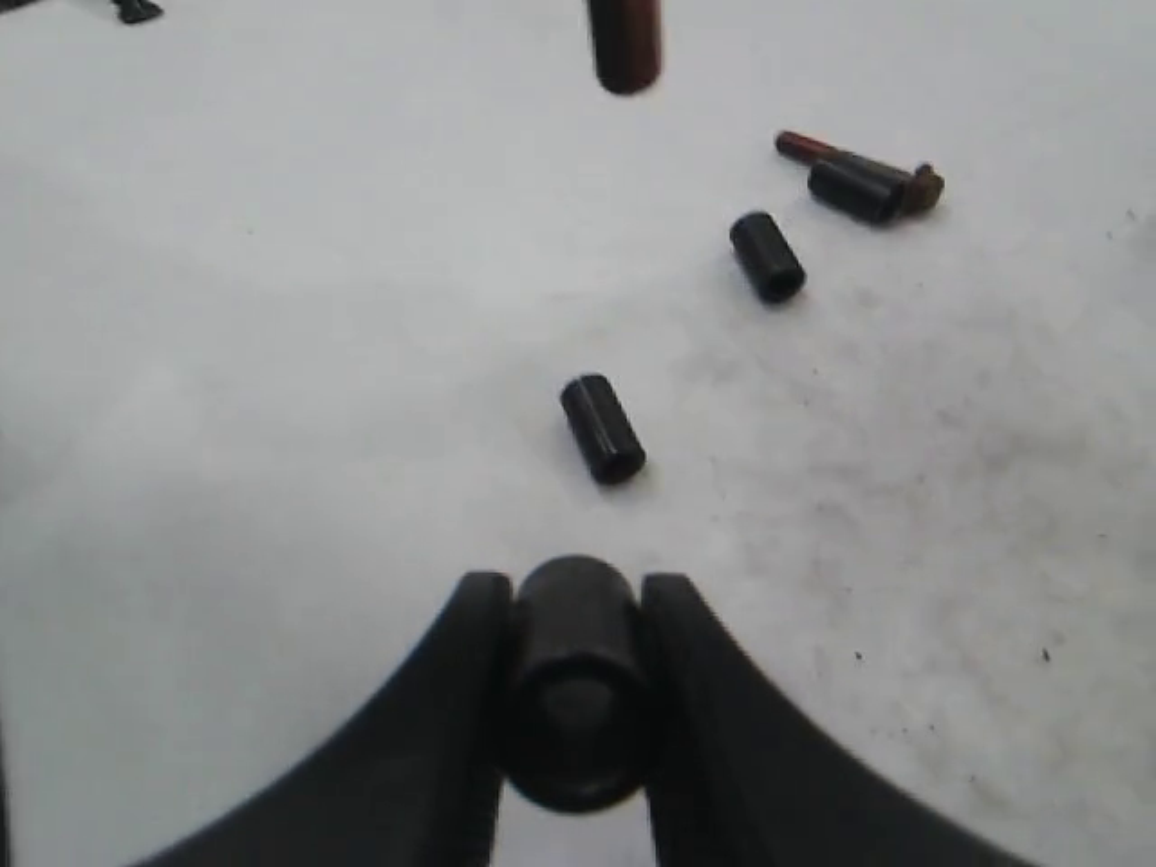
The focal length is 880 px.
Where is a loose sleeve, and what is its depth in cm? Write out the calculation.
Pixel: (602, 428)
Edges: (575, 378), (627, 481)
Apparent size = sqrt((627 - 575)**2 + (481 - 378)**2) = 115 px
True size ~ 3.9 cm
Depth = focal length * true size / apparent size = 880 * 3.9 / 115 = 29.8 cm
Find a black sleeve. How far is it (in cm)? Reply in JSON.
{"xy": [575, 696], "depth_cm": 9.4}
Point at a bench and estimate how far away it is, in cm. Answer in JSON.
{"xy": [271, 362], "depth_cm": 32.7}
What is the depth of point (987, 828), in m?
0.210
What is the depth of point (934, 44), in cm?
44.5
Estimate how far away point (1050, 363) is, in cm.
30.2
